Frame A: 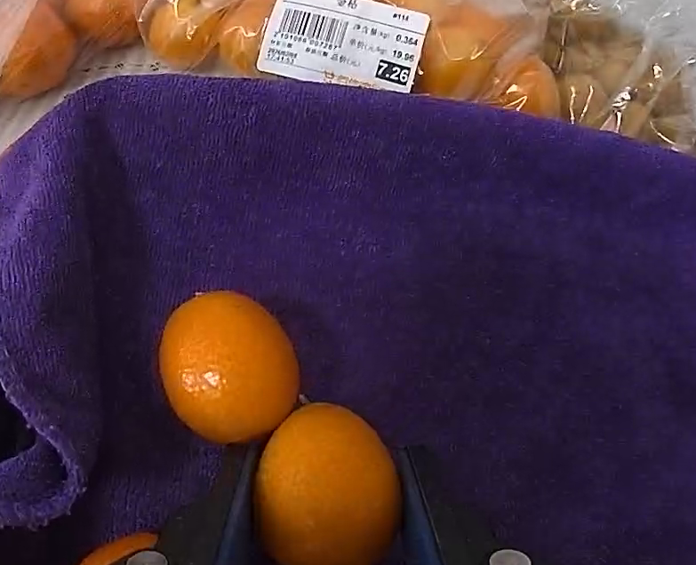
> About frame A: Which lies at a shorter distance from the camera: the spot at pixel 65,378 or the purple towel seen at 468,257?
The spot at pixel 65,378 is closest.
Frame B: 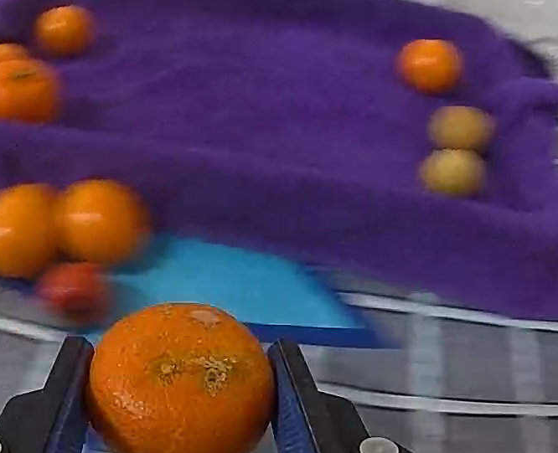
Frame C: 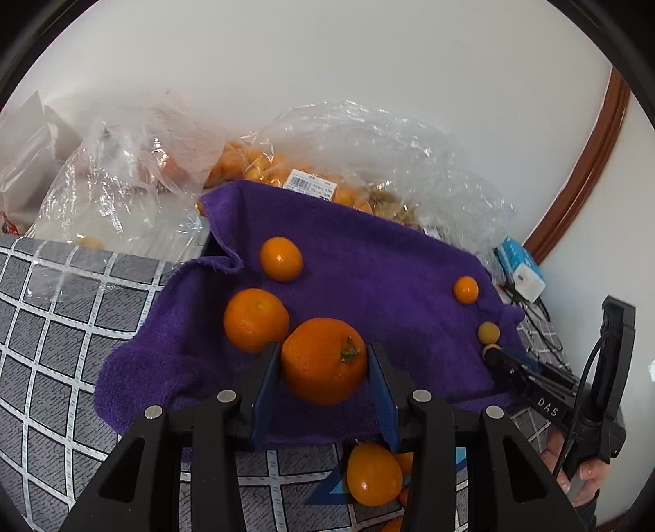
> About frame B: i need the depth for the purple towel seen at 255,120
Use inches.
Roughly 10.0 inches from the viewpoint.
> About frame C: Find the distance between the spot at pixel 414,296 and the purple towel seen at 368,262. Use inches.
That's roughly 2.3 inches.
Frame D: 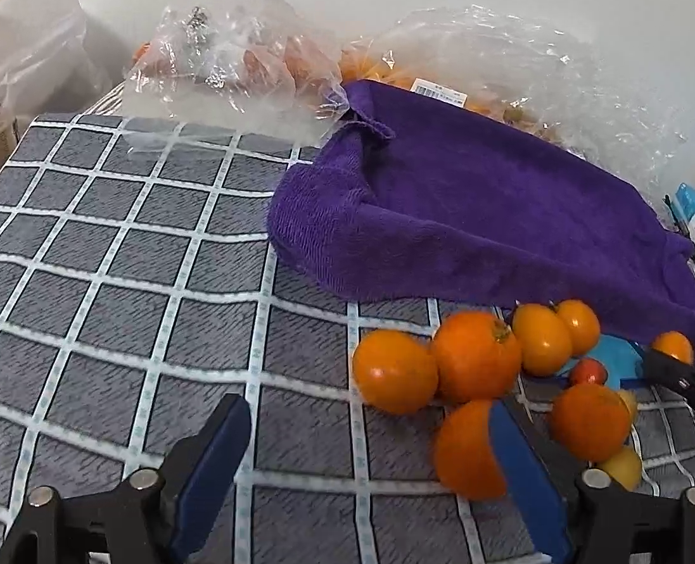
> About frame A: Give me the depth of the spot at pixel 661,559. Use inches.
4.9 inches, roughly.
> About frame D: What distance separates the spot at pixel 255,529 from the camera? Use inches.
It's about 4.2 inches away.
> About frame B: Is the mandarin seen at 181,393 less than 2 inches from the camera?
No
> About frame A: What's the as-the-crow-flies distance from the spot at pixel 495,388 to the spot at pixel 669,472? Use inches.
They're about 2.5 inches apart.
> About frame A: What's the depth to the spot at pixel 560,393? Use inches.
About 5.8 inches.
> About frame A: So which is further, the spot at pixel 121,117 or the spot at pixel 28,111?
The spot at pixel 28,111 is the more distant one.
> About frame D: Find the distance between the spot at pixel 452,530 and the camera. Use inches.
Depth: 4.7 inches.
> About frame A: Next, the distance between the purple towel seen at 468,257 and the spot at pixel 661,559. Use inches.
Straight line: 4.3 inches.
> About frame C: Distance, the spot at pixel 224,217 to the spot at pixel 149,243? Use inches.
Straight line: 2.6 inches.
